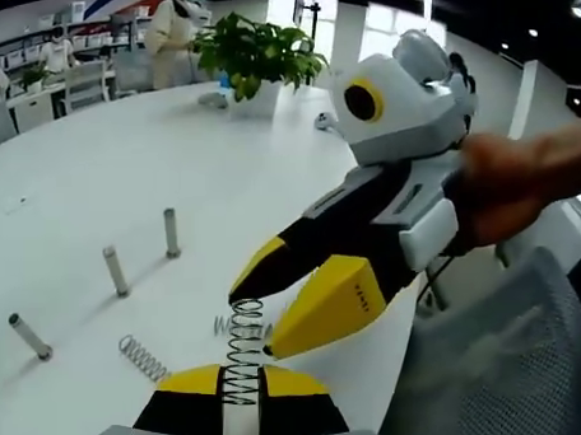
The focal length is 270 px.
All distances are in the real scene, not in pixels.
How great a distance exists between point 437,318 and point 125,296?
1.055ft

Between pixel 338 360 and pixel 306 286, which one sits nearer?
pixel 306 286

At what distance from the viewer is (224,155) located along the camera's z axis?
0.52 metres

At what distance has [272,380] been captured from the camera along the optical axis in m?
0.09

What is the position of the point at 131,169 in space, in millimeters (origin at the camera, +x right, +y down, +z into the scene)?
(-279, -92, 417)

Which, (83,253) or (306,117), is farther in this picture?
(306,117)

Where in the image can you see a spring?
[245,337]

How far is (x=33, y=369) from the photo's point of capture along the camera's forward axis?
0.12m

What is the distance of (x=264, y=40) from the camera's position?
610 millimetres

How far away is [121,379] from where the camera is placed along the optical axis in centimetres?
15.1

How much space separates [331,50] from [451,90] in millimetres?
5784

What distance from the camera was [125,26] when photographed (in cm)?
267.7

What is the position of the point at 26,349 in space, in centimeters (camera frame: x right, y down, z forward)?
(-23.5, 11.6, 13.1)

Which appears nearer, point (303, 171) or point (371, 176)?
point (371, 176)

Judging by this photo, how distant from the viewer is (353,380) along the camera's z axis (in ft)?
0.65

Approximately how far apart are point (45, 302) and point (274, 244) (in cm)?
24.5

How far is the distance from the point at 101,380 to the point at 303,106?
3.743 ft

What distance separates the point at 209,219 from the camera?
1.112ft
